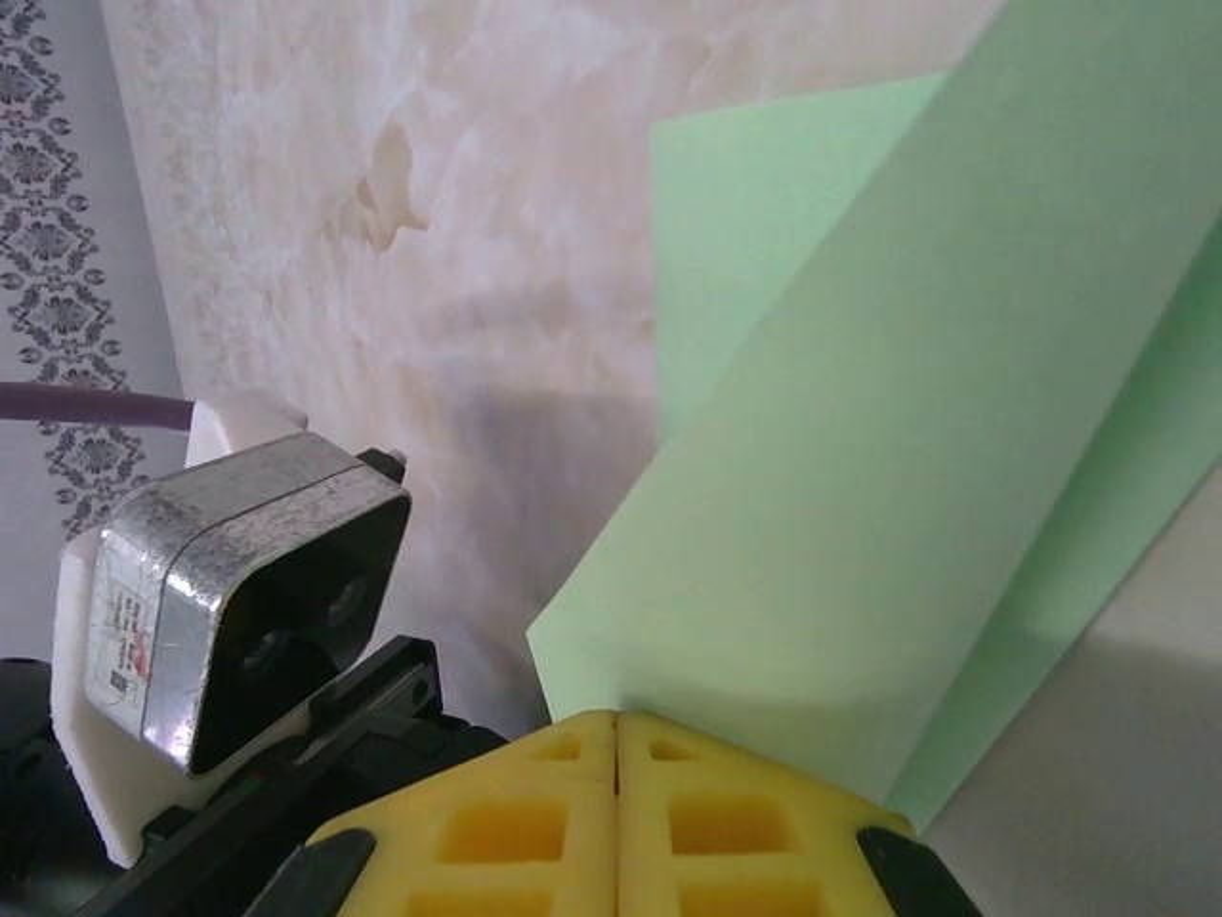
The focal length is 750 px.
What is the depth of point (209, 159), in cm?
35.4
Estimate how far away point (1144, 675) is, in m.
0.068
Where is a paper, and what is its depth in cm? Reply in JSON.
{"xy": [795, 581], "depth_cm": 8.0}
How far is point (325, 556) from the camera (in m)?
0.115
